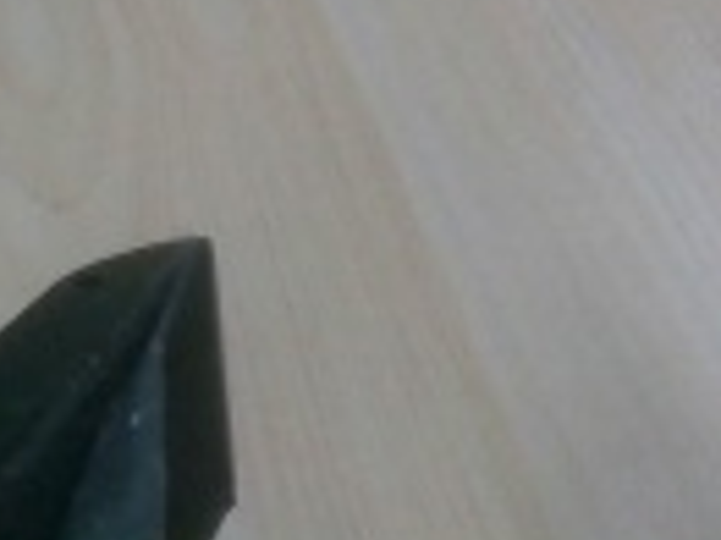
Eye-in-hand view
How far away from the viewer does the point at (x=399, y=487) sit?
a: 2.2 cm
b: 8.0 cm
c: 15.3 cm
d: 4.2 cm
c
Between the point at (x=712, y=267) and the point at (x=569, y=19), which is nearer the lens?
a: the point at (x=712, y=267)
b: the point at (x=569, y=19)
a
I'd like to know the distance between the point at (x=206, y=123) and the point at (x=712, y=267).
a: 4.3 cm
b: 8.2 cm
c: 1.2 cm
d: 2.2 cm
b
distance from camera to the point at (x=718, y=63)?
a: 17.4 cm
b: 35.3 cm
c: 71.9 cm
a
